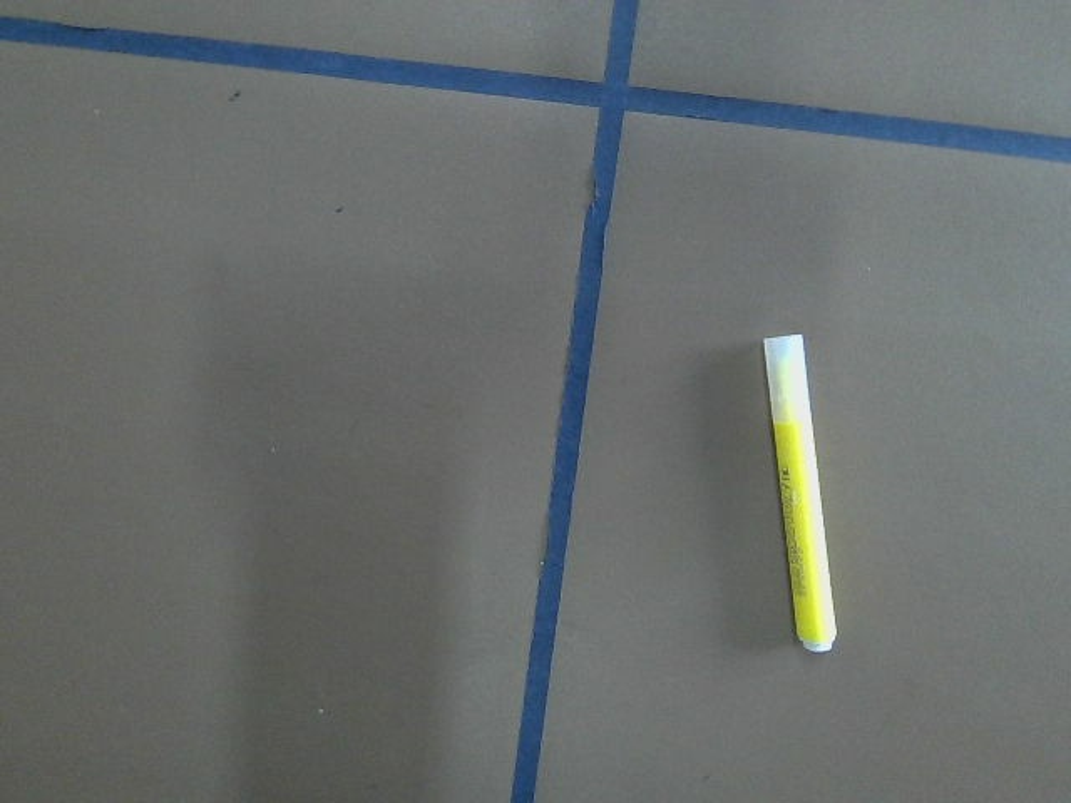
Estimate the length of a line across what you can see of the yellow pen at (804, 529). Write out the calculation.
Real size ≈ 13.4 cm
Edge pixels: (782, 337), (818, 651)
Size in the image = √((818 - 782)² + (651 - 337)²) = 316 px
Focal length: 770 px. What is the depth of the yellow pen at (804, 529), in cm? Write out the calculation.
Depth = focal length · real size / size in the image = 770 · 13.4 / 316 = 32.7 cm
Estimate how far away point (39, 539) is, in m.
0.340
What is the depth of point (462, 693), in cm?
33.9
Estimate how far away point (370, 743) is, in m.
0.341
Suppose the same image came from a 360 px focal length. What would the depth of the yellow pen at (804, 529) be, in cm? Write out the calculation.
Depth = focal length · real size / size in the image = 360 · 13.4 / 316 = 15.3 cm
